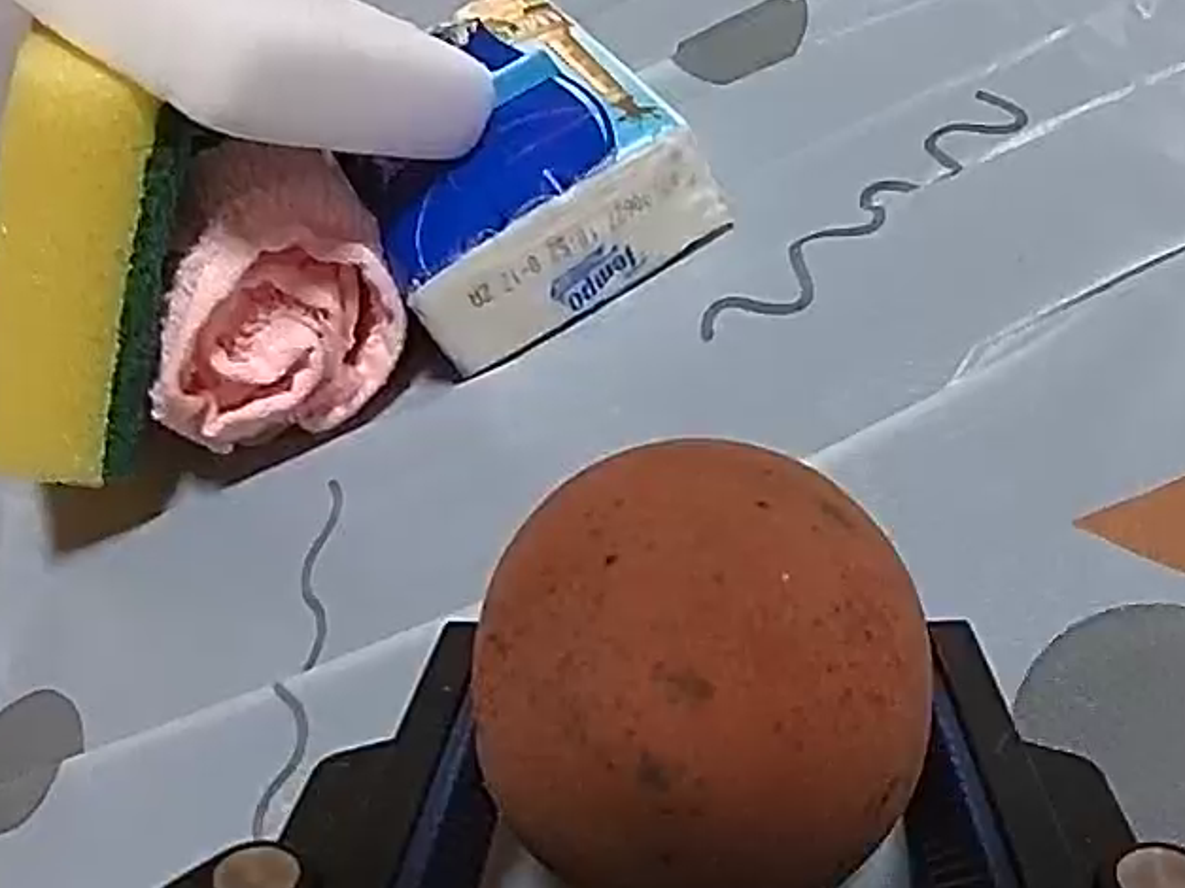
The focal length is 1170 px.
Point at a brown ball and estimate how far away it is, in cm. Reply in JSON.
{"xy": [700, 703], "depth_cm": 8.5}
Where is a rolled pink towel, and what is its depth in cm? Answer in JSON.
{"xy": [280, 325], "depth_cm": 17.6}
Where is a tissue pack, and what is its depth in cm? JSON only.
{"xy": [573, 212], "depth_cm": 18.0}
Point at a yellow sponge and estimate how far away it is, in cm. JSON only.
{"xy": [63, 288], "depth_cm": 16.3}
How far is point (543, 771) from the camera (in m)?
0.089
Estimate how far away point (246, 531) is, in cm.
17.9
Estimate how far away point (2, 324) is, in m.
0.165
